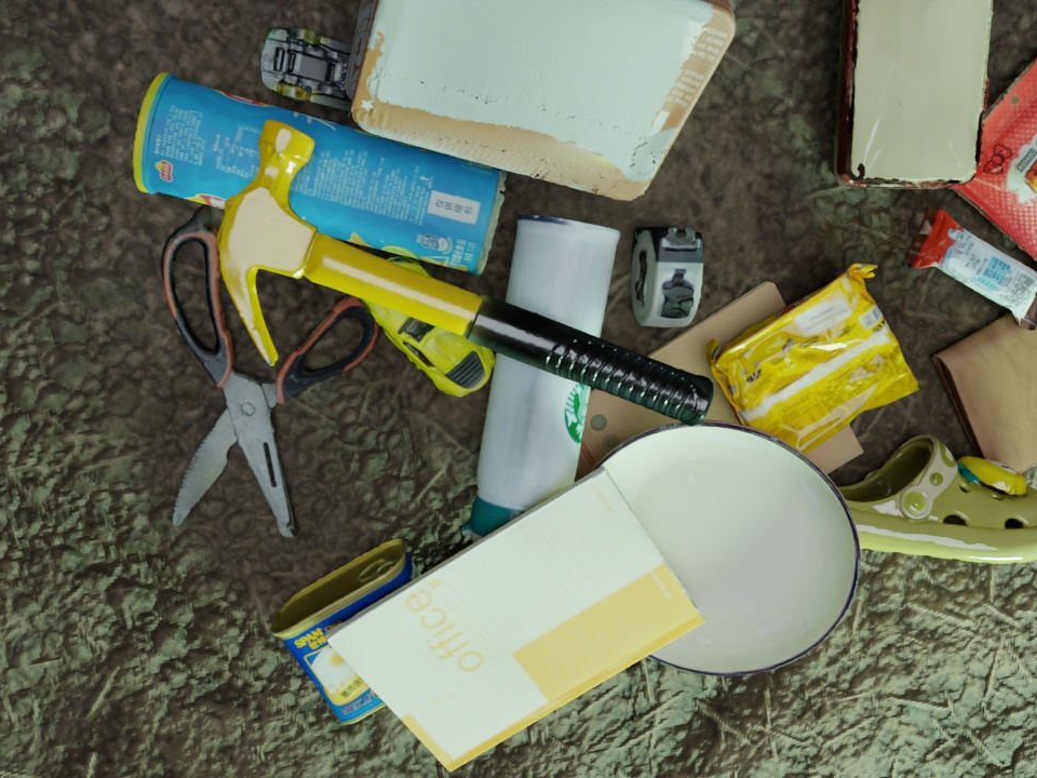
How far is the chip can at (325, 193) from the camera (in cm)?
60.5
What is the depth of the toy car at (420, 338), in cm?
64.1
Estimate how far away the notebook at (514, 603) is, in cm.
64.2
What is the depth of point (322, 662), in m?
0.643
